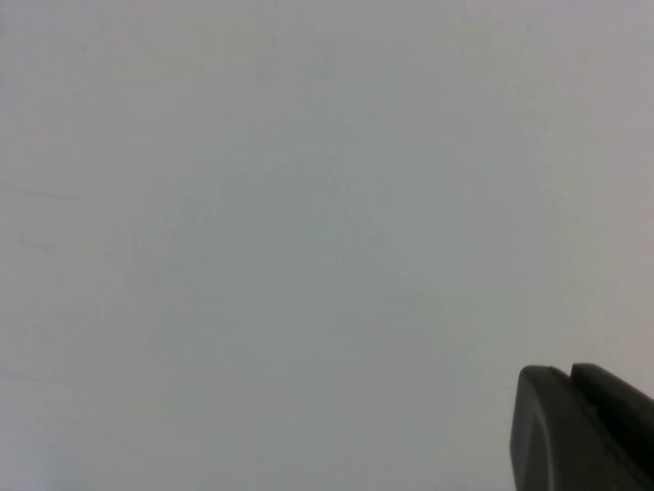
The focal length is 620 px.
Prompt: Quick one: depth of pixel (x=441, y=145)? Reply in plain English.
Response: The scene depth at pixel (x=441, y=145) is 0.309 metres.

Prompt: Tell me the distance between the camera and pixel (x=36, y=221). Reply in plain English.
Response: Pixel (x=36, y=221) appears at a camera distance of 0.317 metres.

Prompt: Checking: how far is pixel (x=254, y=139) from my camera right now? Reply in plain English.
Response: Seen from the camera, pixel (x=254, y=139) lies at a depth of 0.309 metres.

